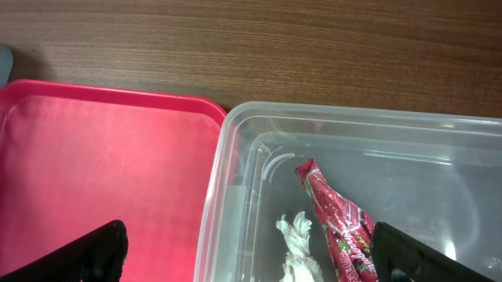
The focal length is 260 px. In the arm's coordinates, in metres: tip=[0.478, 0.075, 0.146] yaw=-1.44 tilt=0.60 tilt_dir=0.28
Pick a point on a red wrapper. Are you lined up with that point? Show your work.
Red wrapper: at (347, 223)
Spot straight below the gripper: (265, 203)
Error right in the picture ~ 0.070 m
Error up in the picture ~ -0.015 m
Picture right, in the arm's axes = (cos(yaw), sin(yaw)) = (cos(-1.44), sin(-1.44)) = (0.130, -0.991)
Picture up, in the arm's axes = (-sin(yaw), cos(yaw)) = (0.991, 0.130)
Move = error right * picture right + error up * picture up = 0.070 * (0.130, -0.991) + (-0.015) * (0.991, 0.130) = (-0.006, -0.071) m
New position = tip + move = (0.478, 0.075) + (-0.006, -0.071) = (0.472, 0.004) m
Length of the move = sqrt((-0.006)**2 + (-0.071)**2) = 0.071 m
Lined up (within 0.02 m)? 0.071 >= 0.02, so no
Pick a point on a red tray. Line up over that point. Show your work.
Red tray: at (107, 149)
Spot straight below the gripper: (265, 203)
Error right in the picture ~ -0.171 m
Error up in the picture ~ 0.054 m
Picture right, in the arm's axes = (cos(yaw), sin(yaw)) = (cos(-1.44), sin(-1.44)) = (0.130, -0.991)
Picture up, in the arm's axes = (-sin(yaw), cos(yaw)) = (0.991, 0.130)
Move = error right * picture right + error up * picture up = -0.171 * (0.130, -0.991) + 0.054 * (0.991, 0.130) = (0.031, 0.176) m
New position = tip + move = (0.478, 0.075) + (0.031, 0.176) = (0.509, 0.251) m
Length of the move = sqrt(0.031**2 + 0.176**2) = 0.179 m
Lined up already (within 0.02 m)? 0.179 >= 0.02, so no
